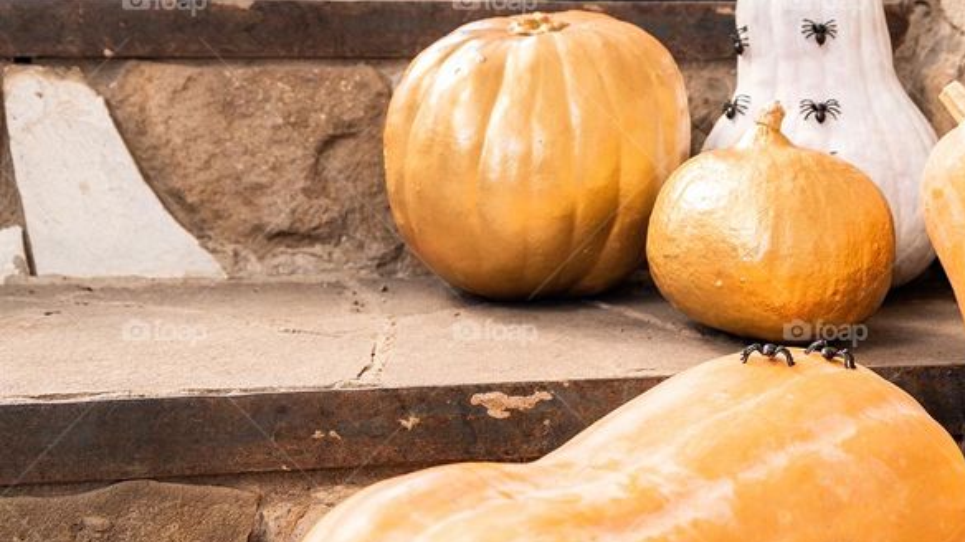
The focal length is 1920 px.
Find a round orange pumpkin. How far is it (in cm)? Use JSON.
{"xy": [534, 152], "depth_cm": 124.2}
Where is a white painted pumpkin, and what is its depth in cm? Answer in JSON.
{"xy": [830, 75], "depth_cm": 132.5}
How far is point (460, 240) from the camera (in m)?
1.262
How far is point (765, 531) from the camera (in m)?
0.914
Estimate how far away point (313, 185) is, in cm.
135.5
